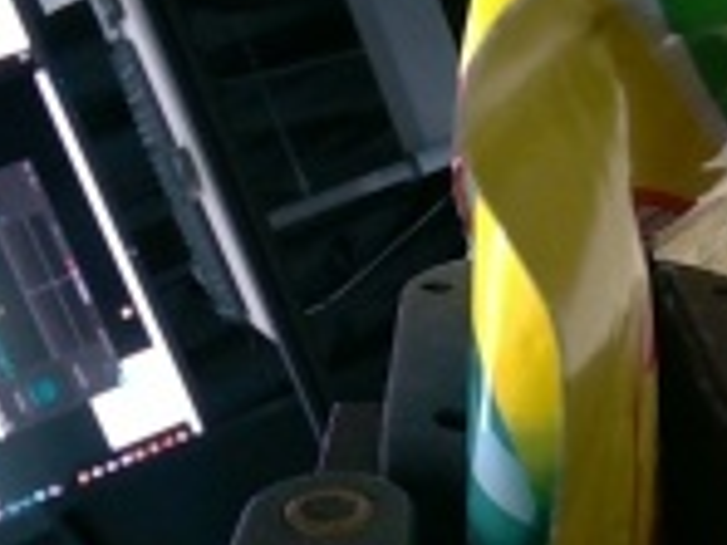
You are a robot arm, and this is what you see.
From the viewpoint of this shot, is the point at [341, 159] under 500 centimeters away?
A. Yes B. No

A

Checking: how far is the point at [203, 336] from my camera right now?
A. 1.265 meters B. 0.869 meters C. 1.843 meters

C

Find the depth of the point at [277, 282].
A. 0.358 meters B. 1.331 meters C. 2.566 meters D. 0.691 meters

B

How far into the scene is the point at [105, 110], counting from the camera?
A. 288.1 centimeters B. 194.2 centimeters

B

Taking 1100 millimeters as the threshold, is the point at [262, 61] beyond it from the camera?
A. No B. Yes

B

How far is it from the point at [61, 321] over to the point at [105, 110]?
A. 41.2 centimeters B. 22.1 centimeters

A

